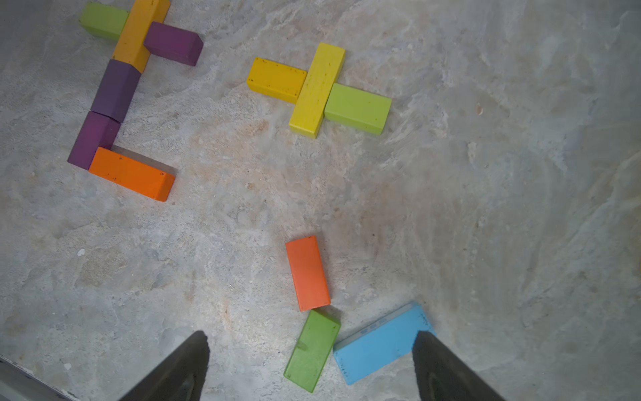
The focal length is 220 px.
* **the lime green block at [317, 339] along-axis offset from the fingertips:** 7.3 centimeters
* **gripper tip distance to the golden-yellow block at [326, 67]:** 23.9 centimeters
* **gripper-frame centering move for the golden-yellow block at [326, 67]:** 1.3 centimeters right / 10.9 centimeters up
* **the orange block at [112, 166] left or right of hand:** left
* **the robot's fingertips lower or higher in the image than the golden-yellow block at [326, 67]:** lower
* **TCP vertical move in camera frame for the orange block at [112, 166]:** up
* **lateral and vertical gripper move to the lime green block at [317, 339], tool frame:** 0.5 centimeters right / 9.9 centimeters down
